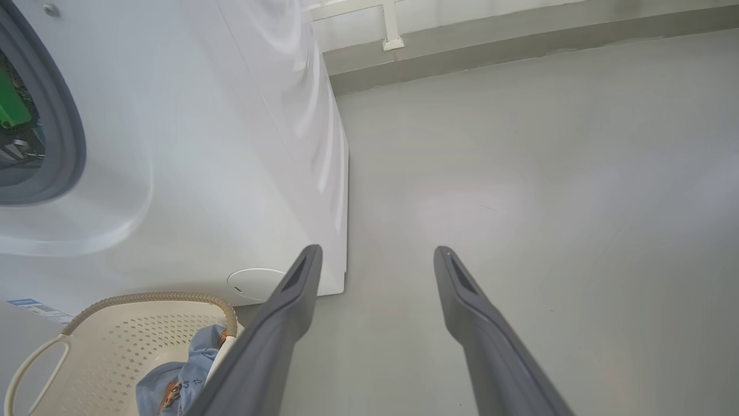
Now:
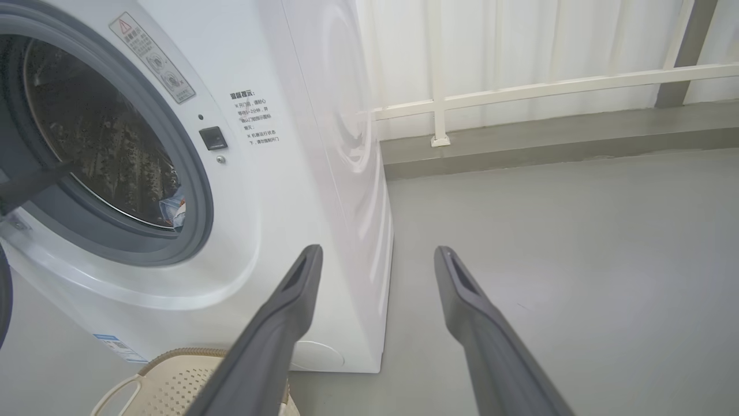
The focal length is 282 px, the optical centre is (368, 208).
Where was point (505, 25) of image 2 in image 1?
out of view
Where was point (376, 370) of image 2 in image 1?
[340, 290]
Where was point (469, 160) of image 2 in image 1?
[425, 63]
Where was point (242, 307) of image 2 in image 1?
[159, 241]
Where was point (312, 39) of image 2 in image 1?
out of view
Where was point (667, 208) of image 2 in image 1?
[629, 96]
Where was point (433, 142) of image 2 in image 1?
[385, 45]
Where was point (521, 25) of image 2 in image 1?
out of view
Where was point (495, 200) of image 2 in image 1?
[455, 105]
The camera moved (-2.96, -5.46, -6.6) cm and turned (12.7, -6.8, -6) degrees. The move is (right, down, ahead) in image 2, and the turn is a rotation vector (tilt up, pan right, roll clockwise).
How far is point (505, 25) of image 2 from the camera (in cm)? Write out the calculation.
Same point in image 1: out of view, so can't triangulate
Depth by eye ≈ 79.2 cm
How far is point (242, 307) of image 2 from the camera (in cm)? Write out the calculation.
Same point in image 1: (159, 241)
Lens distortion: small
Without the rotation = (159, 241) rotated by (-12.7, 6.8, 6) degrees = (194, 282)
Parallax in x = 194 - 242 = -48 px
Pixels from centre = 194 - 368 = -174 px
Depth = (focal length * move right - pixels from centre * move ahead) / parallax = (282 * (-2.96) - (-174) * (-6.6)) / (-48) = (-834.72 - 1148.4) / (-48) = -1983.12 / (-48) = 41.3 cm
